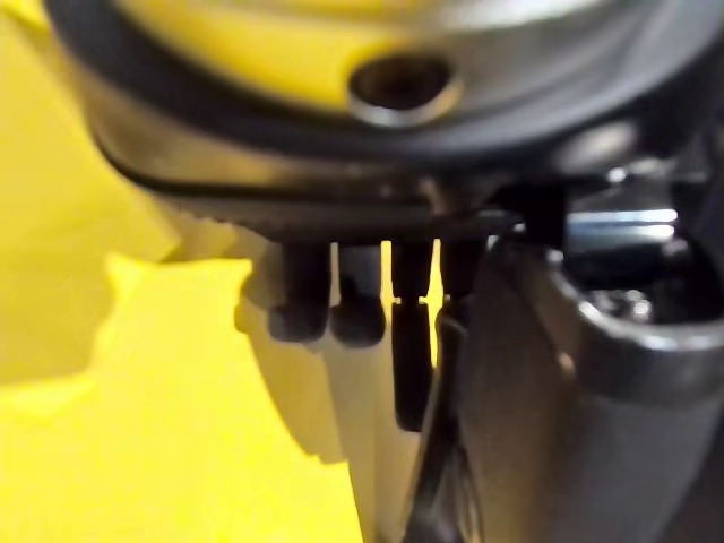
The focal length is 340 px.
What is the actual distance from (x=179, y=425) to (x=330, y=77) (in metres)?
0.104

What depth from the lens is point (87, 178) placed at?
0.093 meters

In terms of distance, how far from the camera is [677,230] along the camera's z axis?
49mm

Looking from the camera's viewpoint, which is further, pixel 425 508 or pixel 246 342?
pixel 246 342

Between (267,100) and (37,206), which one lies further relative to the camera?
(37,206)

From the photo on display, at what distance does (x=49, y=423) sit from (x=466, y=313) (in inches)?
4.14

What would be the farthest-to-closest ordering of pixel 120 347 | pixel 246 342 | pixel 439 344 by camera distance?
pixel 246 342
pixel 120 347
pixel 439 344

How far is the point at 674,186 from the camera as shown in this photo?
0.168 ft

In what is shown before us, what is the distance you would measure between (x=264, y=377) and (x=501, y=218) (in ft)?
0.325

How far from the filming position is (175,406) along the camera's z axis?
10.1 cm

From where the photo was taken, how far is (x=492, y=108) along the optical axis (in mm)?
44

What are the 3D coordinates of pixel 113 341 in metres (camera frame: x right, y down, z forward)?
(-0.074, 0.013, 0.093)

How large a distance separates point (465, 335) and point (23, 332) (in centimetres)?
10.5

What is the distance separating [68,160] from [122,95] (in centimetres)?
6.6

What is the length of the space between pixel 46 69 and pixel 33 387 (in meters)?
0.086

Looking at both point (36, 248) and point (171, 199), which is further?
point (36, 248)

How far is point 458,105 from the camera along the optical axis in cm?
4.4

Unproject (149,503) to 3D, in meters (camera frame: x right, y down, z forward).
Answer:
(-0.064, 0.059, 0.094)

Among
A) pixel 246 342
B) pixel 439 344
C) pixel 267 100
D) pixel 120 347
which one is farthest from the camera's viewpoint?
pixel 246 342

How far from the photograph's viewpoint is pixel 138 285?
3.88 inches

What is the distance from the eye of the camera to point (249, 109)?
0.047m

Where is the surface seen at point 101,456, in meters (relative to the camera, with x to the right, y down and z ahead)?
(-0.074, 0.043, 0.089)

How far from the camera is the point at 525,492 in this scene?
0.180 ft
